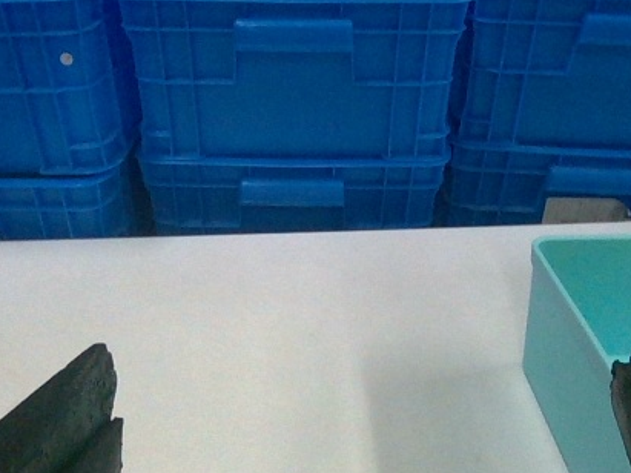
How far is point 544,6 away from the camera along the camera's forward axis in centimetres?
56.7

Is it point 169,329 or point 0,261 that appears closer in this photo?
point 169,329

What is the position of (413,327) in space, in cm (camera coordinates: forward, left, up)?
(47.8, -7.5, -7.0)

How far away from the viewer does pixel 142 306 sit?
50.0cm

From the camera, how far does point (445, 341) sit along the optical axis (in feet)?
1.53

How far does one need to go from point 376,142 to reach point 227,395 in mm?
292

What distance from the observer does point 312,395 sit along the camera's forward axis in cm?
42.1

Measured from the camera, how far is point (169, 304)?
0.50 metres

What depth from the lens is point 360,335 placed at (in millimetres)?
472

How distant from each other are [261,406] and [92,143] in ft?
0.94

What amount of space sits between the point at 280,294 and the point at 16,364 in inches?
7.91

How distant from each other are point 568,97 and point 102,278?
47.5cm

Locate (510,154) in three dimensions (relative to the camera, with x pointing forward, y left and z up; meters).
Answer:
(0.644, -0.202, 0.085)

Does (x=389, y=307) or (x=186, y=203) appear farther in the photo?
(x=186, y=203)

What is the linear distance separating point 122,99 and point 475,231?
0.36 m

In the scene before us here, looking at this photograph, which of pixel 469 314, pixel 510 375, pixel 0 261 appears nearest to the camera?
pixel 510 375

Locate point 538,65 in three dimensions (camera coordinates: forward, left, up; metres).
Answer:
(0.599, -0.216, 0.166)

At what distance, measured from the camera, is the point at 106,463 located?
0.09m

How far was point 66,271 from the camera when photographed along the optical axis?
539mm

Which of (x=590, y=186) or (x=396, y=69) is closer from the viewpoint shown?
(x=396, y=69)

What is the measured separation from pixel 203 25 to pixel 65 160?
0.566 feet

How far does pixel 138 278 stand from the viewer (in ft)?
1.74

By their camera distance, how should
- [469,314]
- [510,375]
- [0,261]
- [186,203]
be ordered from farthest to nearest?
[186,203] → [0,261] → [469,314] → [510,375]
